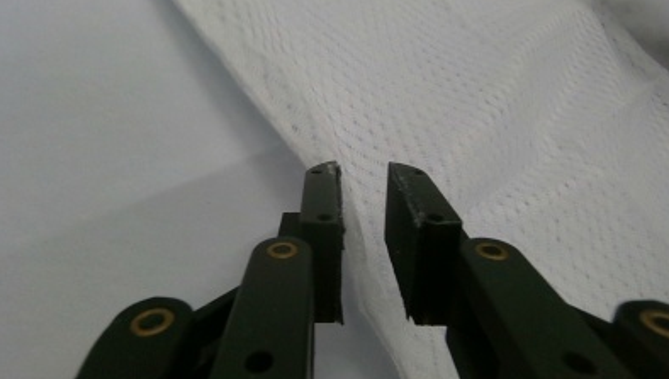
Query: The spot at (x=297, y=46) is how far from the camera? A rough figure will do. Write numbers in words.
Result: sixteen centimetres
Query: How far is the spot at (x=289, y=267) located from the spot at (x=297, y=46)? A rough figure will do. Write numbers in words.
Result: twelve centimetres
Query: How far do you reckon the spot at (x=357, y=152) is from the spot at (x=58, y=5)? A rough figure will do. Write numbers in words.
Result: twelve centimetres
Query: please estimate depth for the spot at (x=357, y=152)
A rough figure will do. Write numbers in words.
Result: fifteen centimetres
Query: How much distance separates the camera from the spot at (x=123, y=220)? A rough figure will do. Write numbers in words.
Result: eleven centimetres
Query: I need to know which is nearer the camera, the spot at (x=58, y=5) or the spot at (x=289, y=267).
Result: the spot at (x=289, y=267)
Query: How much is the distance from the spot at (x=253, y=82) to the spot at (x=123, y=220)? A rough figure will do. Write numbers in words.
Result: seven centimetres
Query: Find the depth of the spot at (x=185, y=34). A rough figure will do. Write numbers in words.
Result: fourteen centimetres
